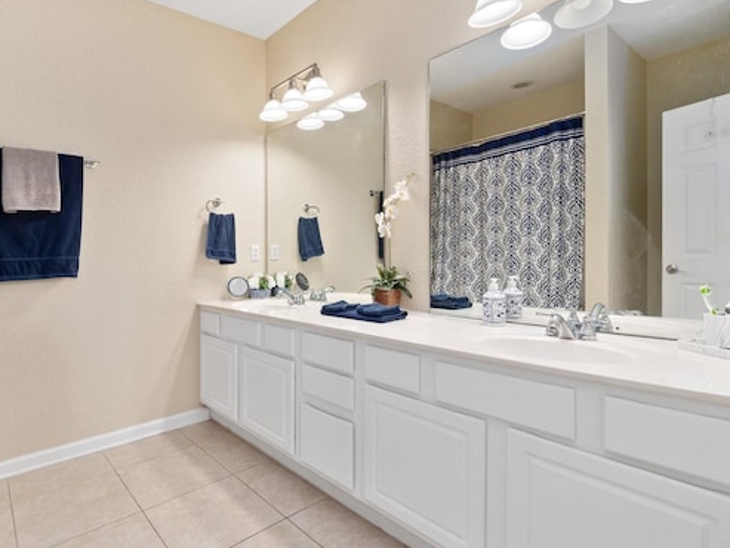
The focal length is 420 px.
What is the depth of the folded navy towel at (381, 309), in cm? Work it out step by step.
Opposite edges: (357, 309), (400, 309)
Real span: about 19.4 cm
Span in pixels = 400 - 357 = 43 px
Distance from the camera = focal length * real span / span in pixels = 420 * 19.4 / 43 = 189.5 cm
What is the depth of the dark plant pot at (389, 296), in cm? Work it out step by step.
Opposite edges: (371, 295), (402, 296)
Real span: about 15.3 cm
Span in pixels = sqrt((402 - 371)^2 + (296 - 295)^2) = 31 px
Distance from the camera = focal length * real span / span in pixels = 420 * 15.3 / 31 = 207.3 cm
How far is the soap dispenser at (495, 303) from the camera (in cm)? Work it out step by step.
Opposite edges: (493, 277), (495, 323)
Real span: about 19.2 cm
Span in pixels = sqrt((495 - 493)^2 + (323 - 277)^2) = 46 px
Distance from the camera = focal length * real span / span in pixels = 420 * 19.2 / 46 = 175.3 cm
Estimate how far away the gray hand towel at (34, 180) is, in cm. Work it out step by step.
Opposite edges: (30, 148), (30, 211)
Real span: about 31.5 cm
Span in pixels = 211 - 148 = 63 px
Distance from the camera = focal length * real span / span in pixels = 420 * 31.5 / 63 = 210.0 cm
